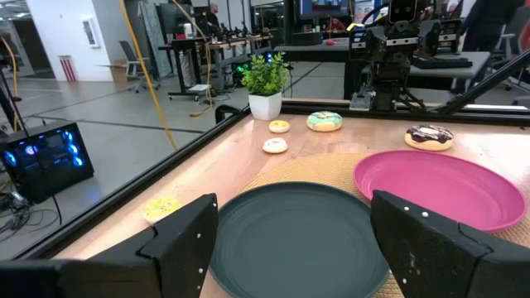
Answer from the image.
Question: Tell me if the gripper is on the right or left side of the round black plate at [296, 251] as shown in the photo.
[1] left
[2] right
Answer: [1]

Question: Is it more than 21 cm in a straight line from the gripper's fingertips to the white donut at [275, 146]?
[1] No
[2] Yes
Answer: [2]

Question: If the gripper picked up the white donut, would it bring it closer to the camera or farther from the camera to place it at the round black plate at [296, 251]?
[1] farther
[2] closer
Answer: [2]

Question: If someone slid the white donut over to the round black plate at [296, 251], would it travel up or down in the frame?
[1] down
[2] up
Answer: [1]

